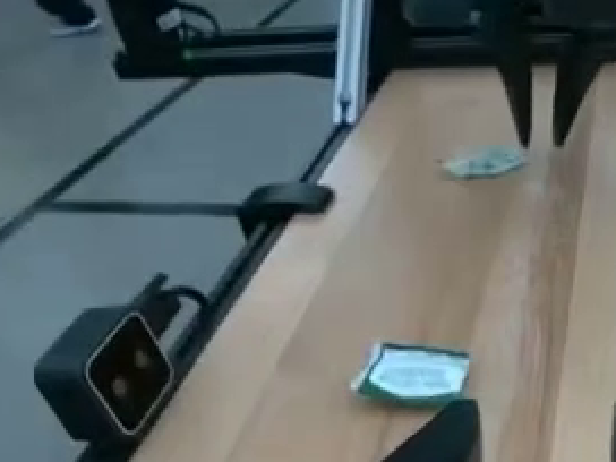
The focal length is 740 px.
The camera sees the spot at pixel (345, 214) at a depth of 48.4 centimeters.
The spot at pixel (535, 440) lies at roughly 28.9 centimeters from the camera.
Looking through the camera, the spot at pixel (297, 268) is about 44.2 centimeters away.
The spot at pixel (193, 381) has a depth from the camera of 37.6 centimeters.
Of the spot at pixel (383, 302) and the spot at pixel (204, 238), the one with the larger depth is the spot at pixel (204, 238).
The camera's distance to the spot at pixel (567, 259) comes out to 38.9 centimeters.
The straight-line distance between the spot at pixel (345, 214) and the spot at pixel (567, 259) is 15.4 centimeters.
